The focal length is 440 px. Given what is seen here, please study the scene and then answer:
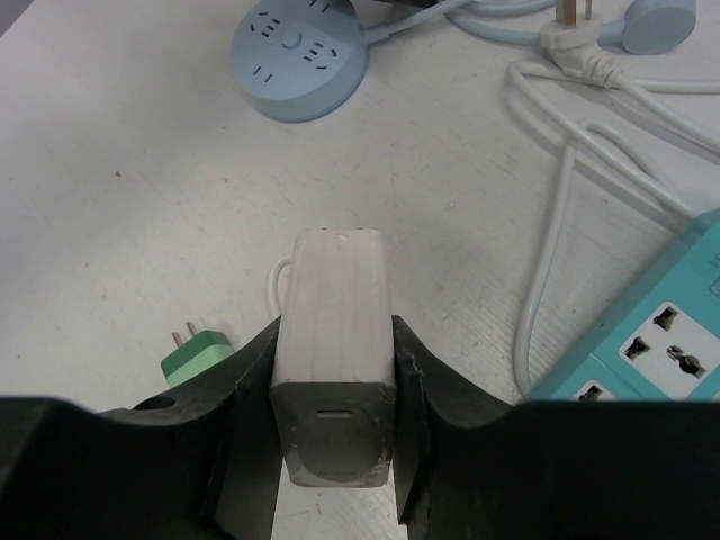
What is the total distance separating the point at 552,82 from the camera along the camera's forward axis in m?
0.290

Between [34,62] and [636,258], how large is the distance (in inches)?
21.85

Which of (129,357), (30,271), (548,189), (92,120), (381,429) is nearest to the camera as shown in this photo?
(381,429)

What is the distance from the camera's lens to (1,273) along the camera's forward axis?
376 millimetres

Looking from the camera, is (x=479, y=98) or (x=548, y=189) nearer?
(x=548, y=189)

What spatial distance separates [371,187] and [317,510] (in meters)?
0.209

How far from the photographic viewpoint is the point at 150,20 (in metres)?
0.405

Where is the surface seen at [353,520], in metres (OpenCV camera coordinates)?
(-0.004, 0.143, 0.257)

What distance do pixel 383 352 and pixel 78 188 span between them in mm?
383

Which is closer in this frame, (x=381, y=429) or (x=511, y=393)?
(x=381, y=429)

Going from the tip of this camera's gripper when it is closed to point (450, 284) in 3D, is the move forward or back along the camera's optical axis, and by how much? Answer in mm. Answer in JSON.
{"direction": "forward", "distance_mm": 126}

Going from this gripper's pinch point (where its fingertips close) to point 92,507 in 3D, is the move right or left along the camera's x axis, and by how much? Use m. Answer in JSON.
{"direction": "left", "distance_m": 0.019}

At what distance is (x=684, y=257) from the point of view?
0.659 ft

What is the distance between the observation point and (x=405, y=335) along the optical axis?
0.404 feet

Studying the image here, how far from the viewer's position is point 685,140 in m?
0.261

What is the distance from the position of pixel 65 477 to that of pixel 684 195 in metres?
0.310

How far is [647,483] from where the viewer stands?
3.1 centimetres

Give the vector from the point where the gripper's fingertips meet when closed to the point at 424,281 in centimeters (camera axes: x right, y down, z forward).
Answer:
(4.7, -1.3, 13.1)

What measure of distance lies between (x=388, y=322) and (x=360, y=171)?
21.8 cm

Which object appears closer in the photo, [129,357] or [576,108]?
[576,108]

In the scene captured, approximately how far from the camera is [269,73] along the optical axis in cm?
31.8

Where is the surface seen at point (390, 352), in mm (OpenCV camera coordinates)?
(7, 18, 104)

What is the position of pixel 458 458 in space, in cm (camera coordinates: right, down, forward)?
(1.1, 2.0, 4.8)

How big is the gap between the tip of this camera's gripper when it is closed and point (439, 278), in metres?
0.142

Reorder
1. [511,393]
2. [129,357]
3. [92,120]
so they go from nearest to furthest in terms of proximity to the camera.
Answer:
[511,393] → [129,357] → [92,120]

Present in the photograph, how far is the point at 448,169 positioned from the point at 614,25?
0.433 feet

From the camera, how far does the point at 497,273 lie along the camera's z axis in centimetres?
27.0
